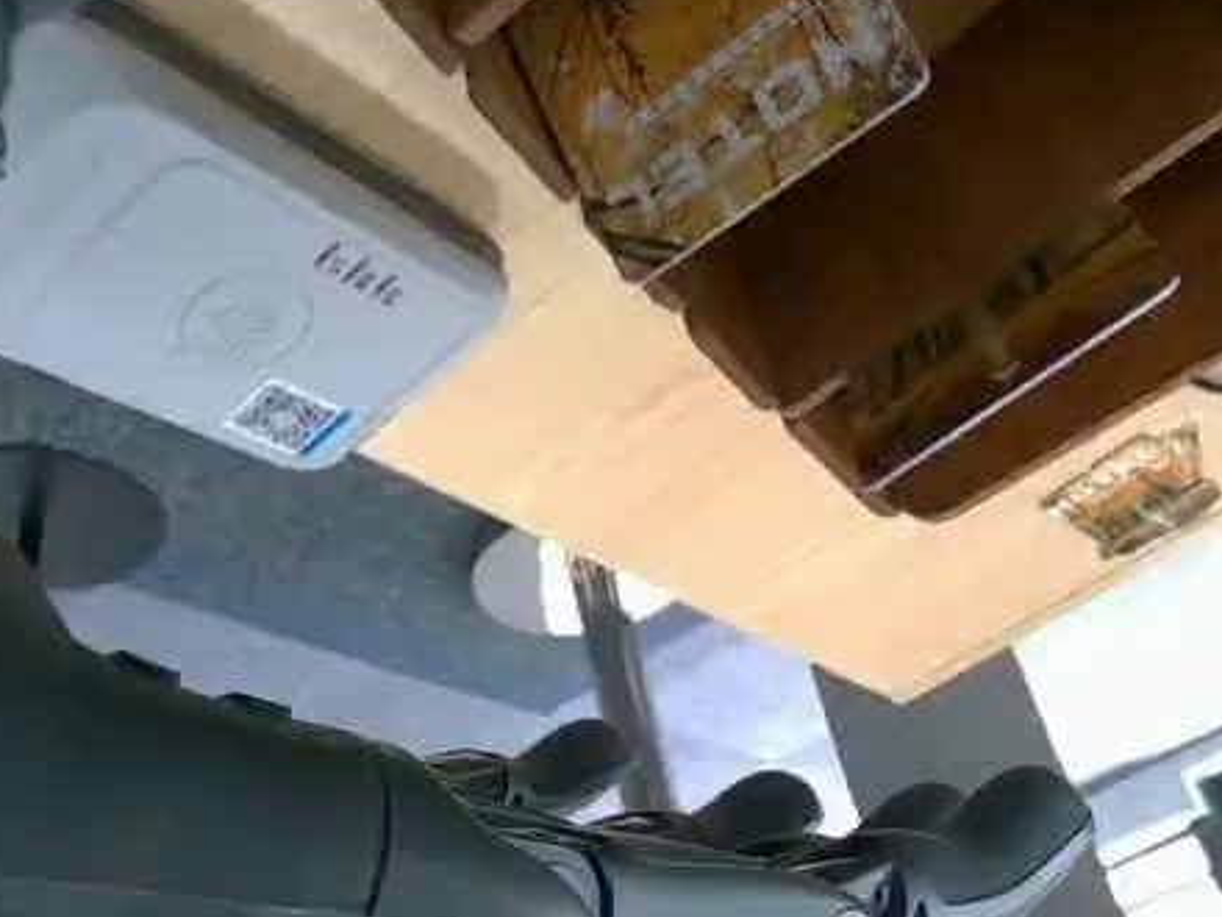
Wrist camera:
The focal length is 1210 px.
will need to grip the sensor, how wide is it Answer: roughly 0.106 m
